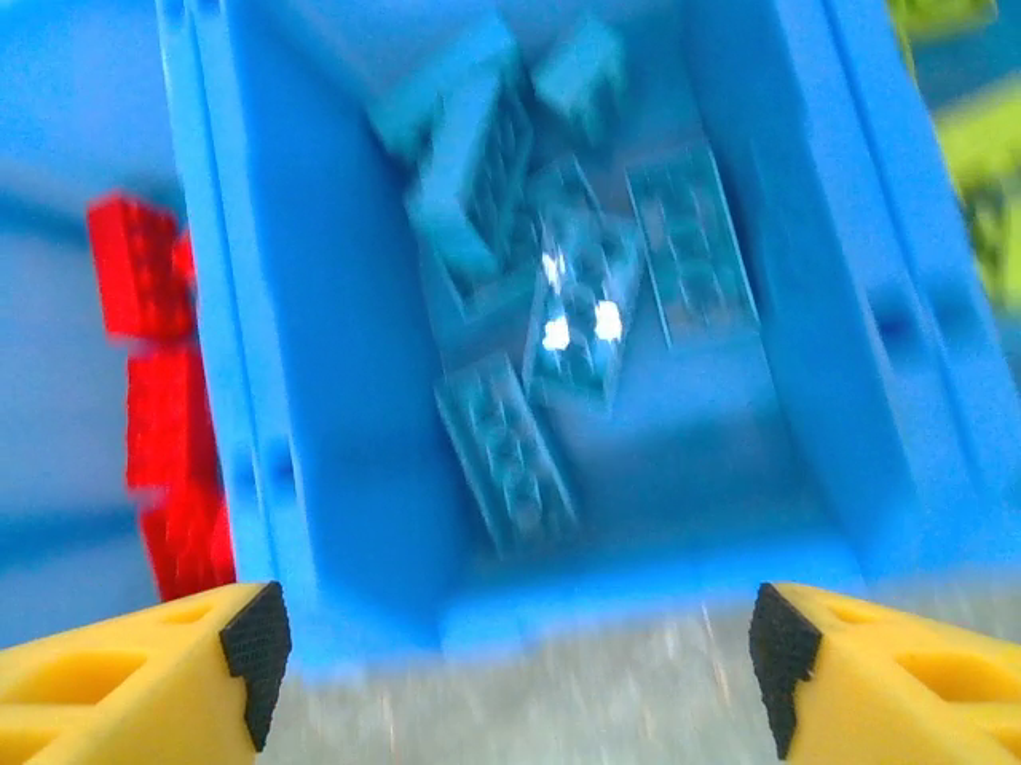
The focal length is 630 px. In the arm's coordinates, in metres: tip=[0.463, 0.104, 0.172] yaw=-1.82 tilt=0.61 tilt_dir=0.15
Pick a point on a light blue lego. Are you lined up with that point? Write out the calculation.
Light blue lego: at (512, 470)
Going straight down, the gripper lands at: (623, 509)
Gap right in the image ≈ -0.038 m
Gap up in the image ≈ 0.015 m
Image right, in the arm's axes = (cos(yaw), sin(yaw)) = (cos(-1.82), sin(-1.82)) = (-0.247, -0.969)
Image up, in the arm's axes = (-sin(yaw), cos(yaw)) = (0.969, -0.247)
Move = gap right × image right + gap up × image up = -0.038 × (-0.247, -0.969) + 0.015 × (0.969, -0.247) = (0.024, 0.033) m
New position = tip + move = (0.463, 0.104) + (0.024, 0.033) = (0.487, 0.137) m
Length of the move = √(0.024² + 0.033²) = 0.041 m
Lined up (within 0.02 m)? 0.041 ≥ 0.02, so no
